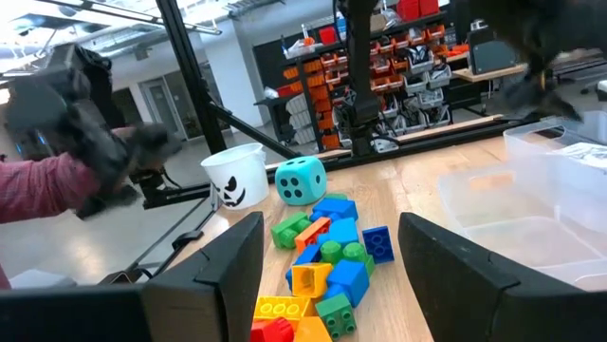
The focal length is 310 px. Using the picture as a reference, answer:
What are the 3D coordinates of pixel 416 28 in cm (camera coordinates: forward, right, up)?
(211.9, 76.4, 100.7)

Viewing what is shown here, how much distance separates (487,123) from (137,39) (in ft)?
17.609

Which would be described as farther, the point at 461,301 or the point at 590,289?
the point at 590,289

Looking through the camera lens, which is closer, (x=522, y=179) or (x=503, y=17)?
(x=503, y=17)

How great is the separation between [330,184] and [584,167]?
0.447 metres

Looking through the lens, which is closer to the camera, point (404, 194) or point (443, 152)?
point (404, 194)

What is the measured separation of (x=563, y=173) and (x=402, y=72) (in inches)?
83.15

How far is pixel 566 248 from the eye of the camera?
0.332 metres

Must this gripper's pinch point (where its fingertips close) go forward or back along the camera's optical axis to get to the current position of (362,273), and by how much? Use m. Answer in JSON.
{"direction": "forward", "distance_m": 0.243}

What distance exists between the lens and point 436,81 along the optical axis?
6.852 feet

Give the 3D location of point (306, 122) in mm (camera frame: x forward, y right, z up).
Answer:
(3062, -2, 506)

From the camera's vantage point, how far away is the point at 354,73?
2.173ft

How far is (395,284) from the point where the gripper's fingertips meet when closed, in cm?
28.0

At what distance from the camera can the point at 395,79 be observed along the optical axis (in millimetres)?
2332

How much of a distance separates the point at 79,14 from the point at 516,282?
18.373ft

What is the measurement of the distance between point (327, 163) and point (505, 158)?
1.248ft

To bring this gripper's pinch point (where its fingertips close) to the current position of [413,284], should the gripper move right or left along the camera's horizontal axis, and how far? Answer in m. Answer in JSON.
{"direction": "right", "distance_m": 0.023}

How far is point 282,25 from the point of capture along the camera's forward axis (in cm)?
479.7

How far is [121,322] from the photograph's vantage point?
35 millimetres

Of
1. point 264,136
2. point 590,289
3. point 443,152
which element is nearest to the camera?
point 590,289

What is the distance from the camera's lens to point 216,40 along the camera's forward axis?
4961 mm

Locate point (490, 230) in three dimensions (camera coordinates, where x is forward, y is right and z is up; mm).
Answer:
(396, 239, -75)

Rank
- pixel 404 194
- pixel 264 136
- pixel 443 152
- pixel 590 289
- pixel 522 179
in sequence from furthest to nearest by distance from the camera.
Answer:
pixel 264 136 > pixel 443 152 > pixel 404 194 > pixel 522 179 > pixel 590 289

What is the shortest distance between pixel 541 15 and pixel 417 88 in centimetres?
195.0

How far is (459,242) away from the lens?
0.262ft

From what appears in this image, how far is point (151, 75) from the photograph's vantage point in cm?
483.2

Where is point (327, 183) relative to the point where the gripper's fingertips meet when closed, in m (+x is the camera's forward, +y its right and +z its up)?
(0.593, 0.037, -0.006)
